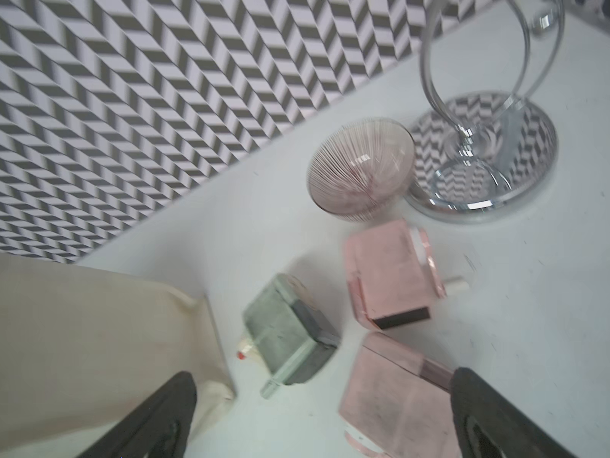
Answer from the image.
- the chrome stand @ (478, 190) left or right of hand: right
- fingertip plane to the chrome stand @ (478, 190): 178 mm
